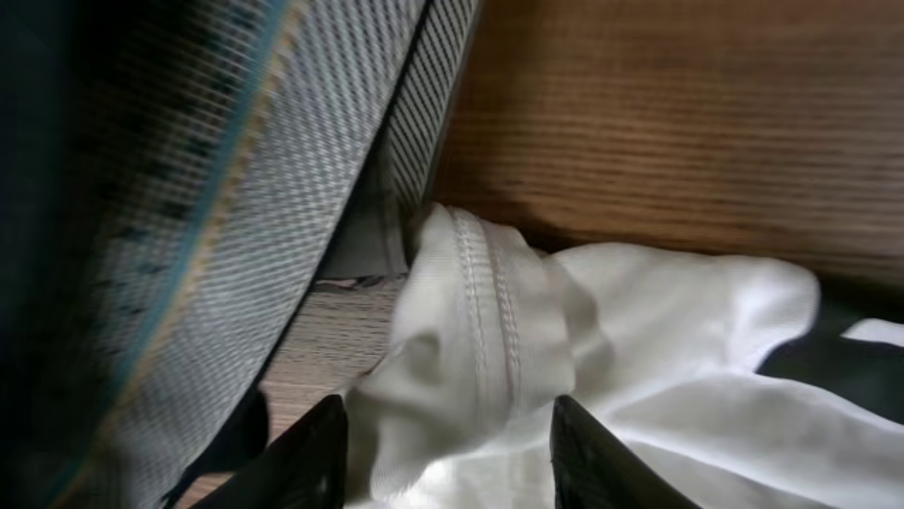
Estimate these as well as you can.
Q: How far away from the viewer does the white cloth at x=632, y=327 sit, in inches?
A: 5 inches
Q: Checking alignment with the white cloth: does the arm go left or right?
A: right
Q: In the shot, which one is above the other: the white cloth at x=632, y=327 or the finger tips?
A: the white cloth at x=632, y=327
